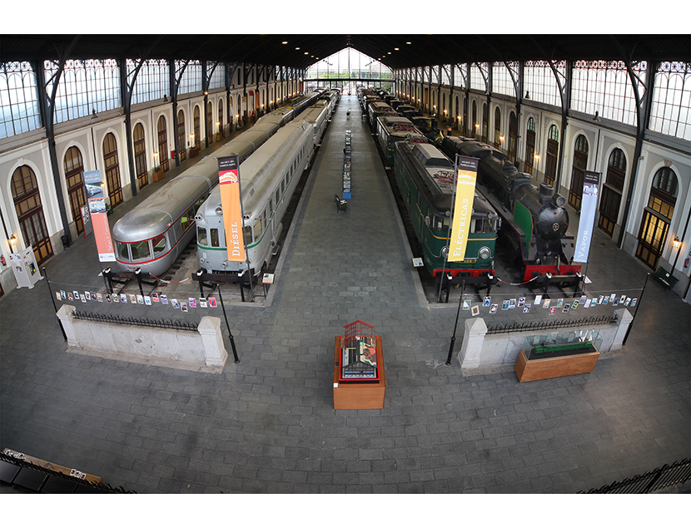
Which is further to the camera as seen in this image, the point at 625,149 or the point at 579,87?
the point at 579,87

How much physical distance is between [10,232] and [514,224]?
759 inches

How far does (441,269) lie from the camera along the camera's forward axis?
1544cm

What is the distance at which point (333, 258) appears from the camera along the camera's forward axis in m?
18.7

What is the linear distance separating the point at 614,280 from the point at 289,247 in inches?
533

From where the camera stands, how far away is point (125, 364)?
1252 cm

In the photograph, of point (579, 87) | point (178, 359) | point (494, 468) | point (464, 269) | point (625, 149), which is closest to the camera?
point (494, 468)

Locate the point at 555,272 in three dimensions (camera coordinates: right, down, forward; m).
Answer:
(7.77, 0.31, 15.89)

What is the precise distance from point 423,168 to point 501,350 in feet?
32.8

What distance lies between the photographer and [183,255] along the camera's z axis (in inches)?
735

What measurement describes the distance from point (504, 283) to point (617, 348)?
14.9ft

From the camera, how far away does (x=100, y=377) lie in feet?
39.7

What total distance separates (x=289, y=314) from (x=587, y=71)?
20.9m

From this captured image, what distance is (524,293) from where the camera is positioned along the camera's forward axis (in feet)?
53.1

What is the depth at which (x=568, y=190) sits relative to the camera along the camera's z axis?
24812 millimetres

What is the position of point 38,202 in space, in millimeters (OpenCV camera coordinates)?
(-12650, -2540, 17734)

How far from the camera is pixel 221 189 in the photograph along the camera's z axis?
1315 cm

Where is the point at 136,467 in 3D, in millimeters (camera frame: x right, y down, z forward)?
(-4622, 4520, 9531)

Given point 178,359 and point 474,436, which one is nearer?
point 474,436

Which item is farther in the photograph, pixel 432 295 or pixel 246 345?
pixel 432 295

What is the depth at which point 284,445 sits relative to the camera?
10.1 metres

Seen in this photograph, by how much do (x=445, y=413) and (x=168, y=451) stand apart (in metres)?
6.72

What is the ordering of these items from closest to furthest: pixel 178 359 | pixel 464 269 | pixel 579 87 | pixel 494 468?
pixel 494 468, pixel 178 359, pixel 464 269, pixel 579 87
